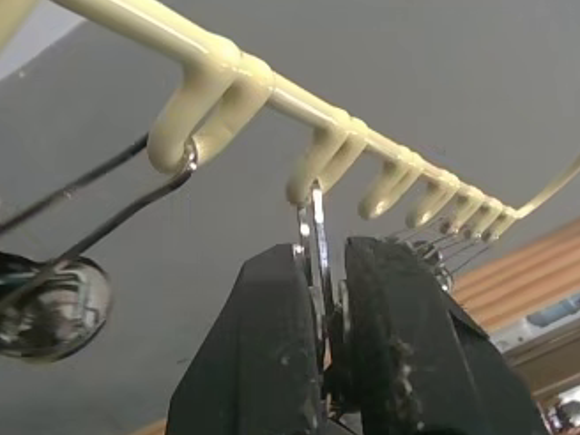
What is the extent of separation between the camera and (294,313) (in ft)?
0.262

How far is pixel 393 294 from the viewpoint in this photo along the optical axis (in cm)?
8.1

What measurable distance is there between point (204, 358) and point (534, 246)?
0.435 m

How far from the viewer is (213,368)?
0.074m

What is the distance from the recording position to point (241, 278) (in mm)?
88

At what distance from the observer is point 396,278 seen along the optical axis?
8.5cm

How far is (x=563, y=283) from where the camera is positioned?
1.492ft

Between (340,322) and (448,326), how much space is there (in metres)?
0.019

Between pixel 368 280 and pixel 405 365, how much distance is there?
1.8 cm

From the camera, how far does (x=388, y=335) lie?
0.074 metres

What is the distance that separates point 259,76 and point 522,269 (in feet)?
1.295

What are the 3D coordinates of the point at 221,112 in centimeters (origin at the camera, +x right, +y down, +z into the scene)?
(-1.2, -1.8, 11.8)

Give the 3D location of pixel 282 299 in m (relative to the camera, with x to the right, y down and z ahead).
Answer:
(-0.001, 0.010, 0.083)

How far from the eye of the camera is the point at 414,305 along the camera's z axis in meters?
0.079

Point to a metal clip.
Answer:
(312, 221)

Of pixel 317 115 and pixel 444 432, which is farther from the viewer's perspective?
pixel 317 115
